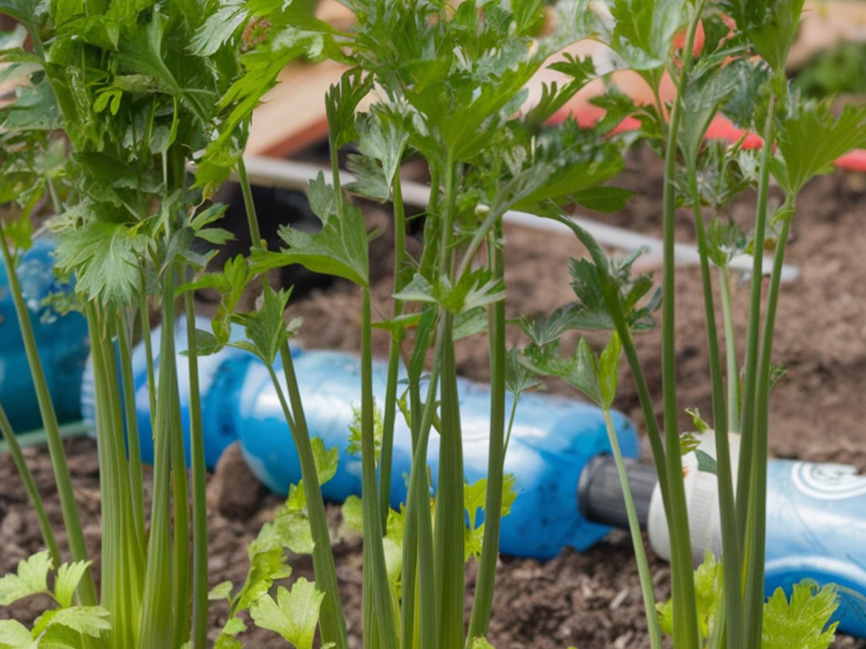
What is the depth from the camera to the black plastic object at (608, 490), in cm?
177.5
